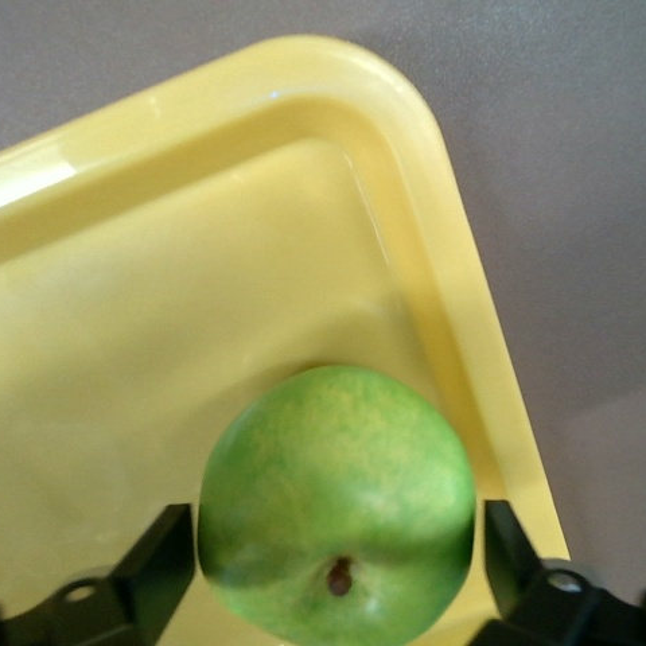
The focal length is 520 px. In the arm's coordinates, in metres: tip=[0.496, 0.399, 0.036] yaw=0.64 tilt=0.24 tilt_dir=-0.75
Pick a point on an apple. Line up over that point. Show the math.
Apple: pixel (338, 505)
Spot straight below the gripper: (338, 514)
Error right in the picture ~ 0.002 m
Error up in the picture ~ 0.027 m
Picture right, in the arm's axes = (cos(yaw), sin(yaw)) = (cos(0.64), sin(0.64)) = (0.802, 0.597)
Picture up, in the arm's axes = (-sin(yaw), cos(yaw)) = (-0.597, 0.802)
Move = error right * picture right + error up * picture up = 0.002 * (0.802, 0.597) + 0.027 * (-0.597, 0.802) = (-0.015, 0.023) m
New position = tip + move = (0.496, 0.399) + (-0.015, 0.023) = (0.481, 0.422) m
Distance to move = sqrt((-0.015)**2 + 0.023**2) = 0.027 m
Already lined up (within 0.02 m)? 0.027 >= 0.02, so no
